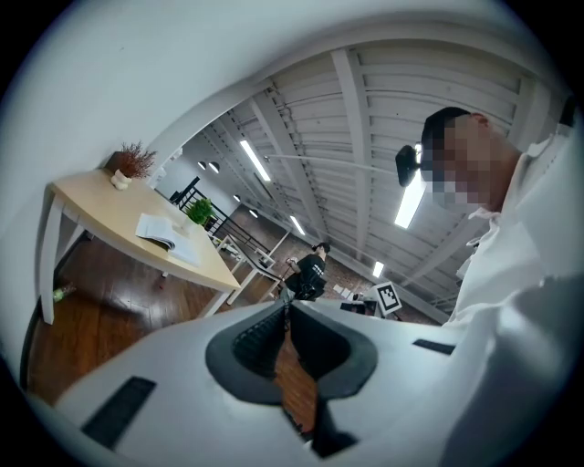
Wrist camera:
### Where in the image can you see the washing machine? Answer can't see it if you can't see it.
can't see it

